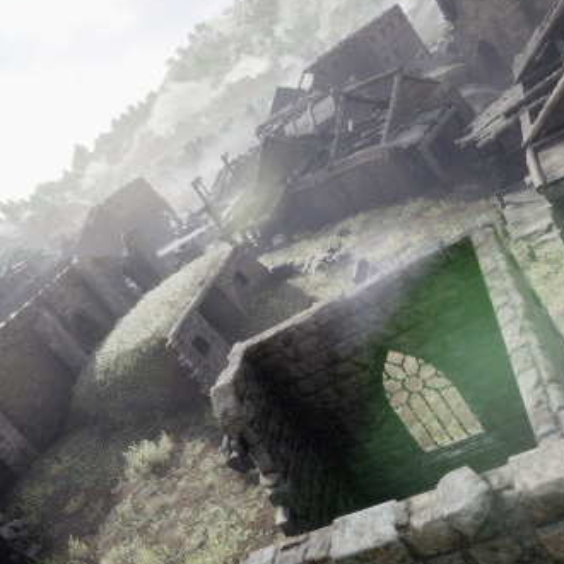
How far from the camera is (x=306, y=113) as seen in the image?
52.9 m

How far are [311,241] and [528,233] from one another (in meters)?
14.4

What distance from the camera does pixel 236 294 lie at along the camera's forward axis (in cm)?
2610

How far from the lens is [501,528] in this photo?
17.2 feet

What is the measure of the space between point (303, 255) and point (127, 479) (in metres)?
16.3

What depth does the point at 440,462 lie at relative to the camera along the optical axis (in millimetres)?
12248

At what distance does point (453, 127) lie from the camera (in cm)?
3436

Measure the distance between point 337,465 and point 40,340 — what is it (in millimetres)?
18552

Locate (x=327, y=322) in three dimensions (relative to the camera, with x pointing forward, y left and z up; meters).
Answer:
(11.09, -0.92, -0.77)

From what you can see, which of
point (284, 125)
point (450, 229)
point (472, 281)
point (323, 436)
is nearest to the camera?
point (472, 281)

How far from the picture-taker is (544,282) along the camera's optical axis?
1849 cm

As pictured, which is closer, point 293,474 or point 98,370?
point 293,474

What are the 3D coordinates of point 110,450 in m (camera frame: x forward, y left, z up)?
(21.50, 6.44, -6.25)

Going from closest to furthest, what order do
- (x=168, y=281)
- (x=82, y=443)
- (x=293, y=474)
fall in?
(x=293, y=474) → (x=82, y=443) → (x=168, y=281)

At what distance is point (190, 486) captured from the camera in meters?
17.8

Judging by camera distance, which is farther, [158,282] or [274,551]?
[158,282]

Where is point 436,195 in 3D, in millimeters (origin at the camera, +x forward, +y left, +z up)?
(30038, -8675, 4891)

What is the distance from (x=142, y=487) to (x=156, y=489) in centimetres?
67

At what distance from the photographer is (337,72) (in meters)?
59.9

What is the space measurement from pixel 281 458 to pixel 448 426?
5.84m

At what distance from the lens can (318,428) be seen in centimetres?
1246

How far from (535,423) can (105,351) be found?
21098 mm

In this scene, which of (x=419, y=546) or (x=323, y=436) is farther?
(x=323, y=436)
